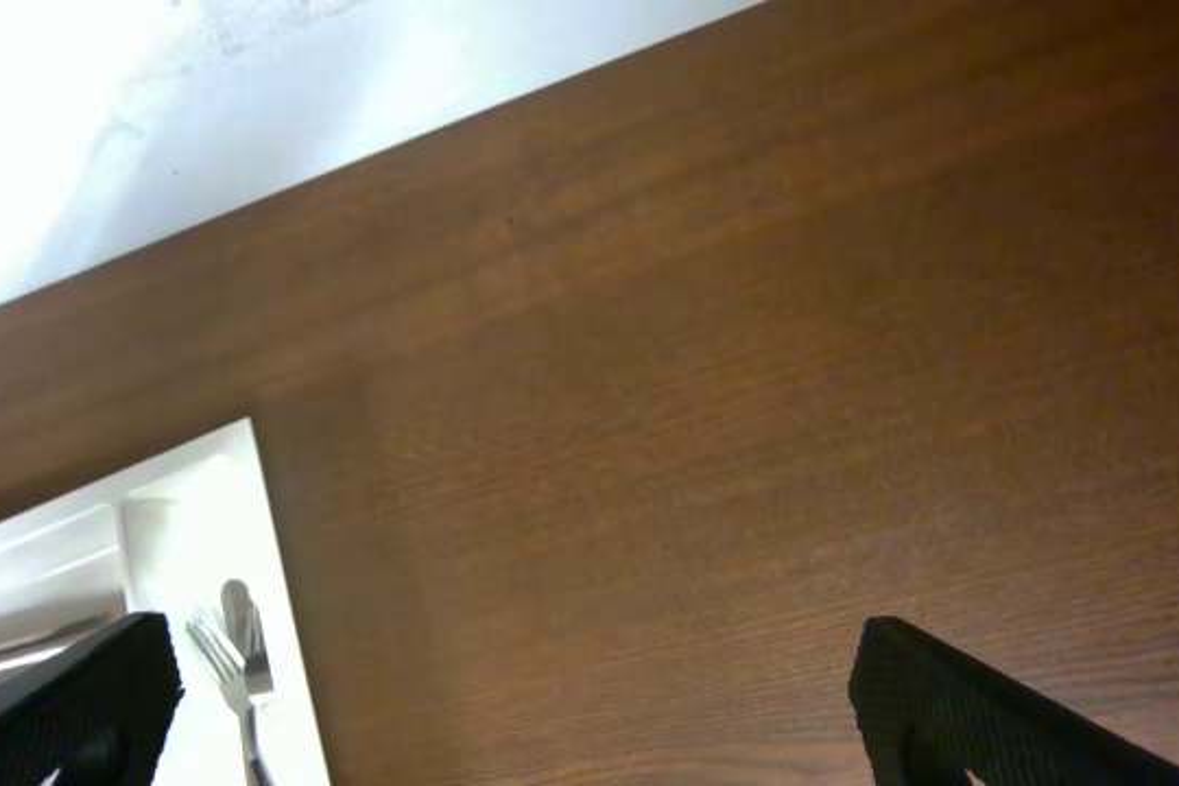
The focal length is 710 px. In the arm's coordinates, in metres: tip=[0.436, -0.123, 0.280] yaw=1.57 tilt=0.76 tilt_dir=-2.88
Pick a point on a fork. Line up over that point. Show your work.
Fork: pixel (223, 662)
Where the gripper would land: (641, 623)
Error right in the image: about -0.237 m
Error up in the image: about -0.025 m
Image right, in the arm's axes = (cos(yaw), sin(yaw)) = (cos(1.57), sin(1.57)) = (0.001, 1.000)
Image up, in the arm's axes = (-sin(yaw), cos(yaw)) = (-1.000, 0.001)
Move = error right * image right + error up * image up = -0.237 * (0.001, 1.000) + (-0.025) * (-1.000, 0.001) = (0.025, -0.237) m
Goal = tip + move = (0.436, -0.123) + (0.025, -0.237) = (0.461, -0.360) m
Distance to move = sqrt(0.025^2 + (-0.237)^2) = 0.238 m
Lined up to begin with (within 0.02 m)? 0.238 >= 0.02, so no
